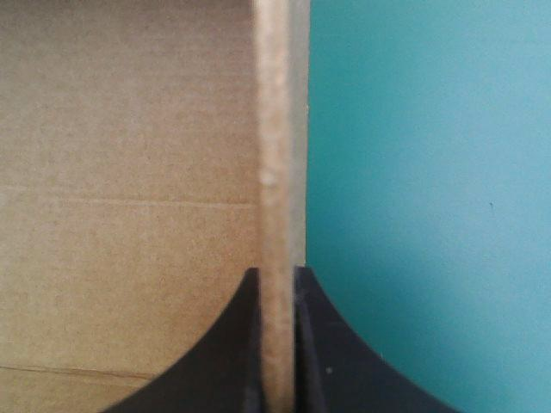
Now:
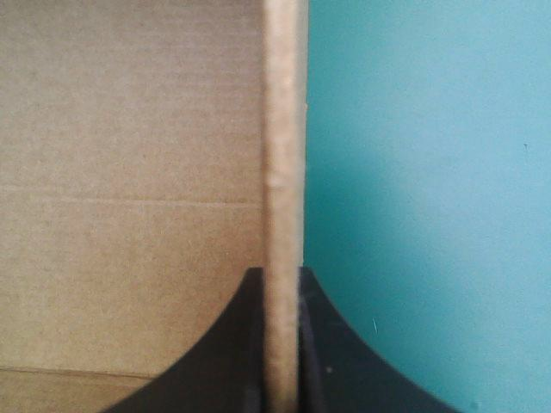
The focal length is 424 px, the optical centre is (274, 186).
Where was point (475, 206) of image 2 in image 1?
[454, 252]
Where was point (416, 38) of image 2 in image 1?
[401, 126]
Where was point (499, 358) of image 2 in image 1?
[481, 378]
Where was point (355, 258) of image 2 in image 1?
[361, 297]
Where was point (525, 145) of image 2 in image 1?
[489, 203]
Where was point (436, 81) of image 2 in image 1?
[417, 157]
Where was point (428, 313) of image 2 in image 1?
[421, 341]
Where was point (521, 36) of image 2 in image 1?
[480, 122]
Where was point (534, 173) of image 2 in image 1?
[498, 225]
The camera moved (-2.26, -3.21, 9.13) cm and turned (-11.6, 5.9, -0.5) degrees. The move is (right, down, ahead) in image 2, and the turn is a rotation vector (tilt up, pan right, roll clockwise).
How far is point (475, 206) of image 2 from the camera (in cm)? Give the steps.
In image 1: (454, 252)
Lens distortion: small
Without the rotation = (454, 252) rotated by (11.6, -5.9, 0.5) degrees = (403, 166)
Shift in x = 403 - 475 = -72 px
Pixels from centre = 403 - 274 = 129 px
Depth = (focal length · move right - pixels from centre · move ahead) / shift = (424 · (-2.26) - 129 · 9.13) / (-72) = (-958.24 - 1177.77) / (-72) = -2136.01 / (-72) = 29.7 cm
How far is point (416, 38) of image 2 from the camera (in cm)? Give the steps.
In image 1: (401, 126)
Lens distortion: small
Without the rotation = (401, 126) rotated by (11.6, -5.9, 0.5) degrees = (361, 38)
Shift in x = 361 - 416 = -55 px
Pixels from centre = 361 - 274 = 87 px
Depth = (focal length · move right - pixels from centre · move ahead) / shift = (424 · (-2.26) - 87 · 9.13) / (-55) = (-958.24 - 794.31) / (-55) = -1752.55 / (-55) = 31.9 cm
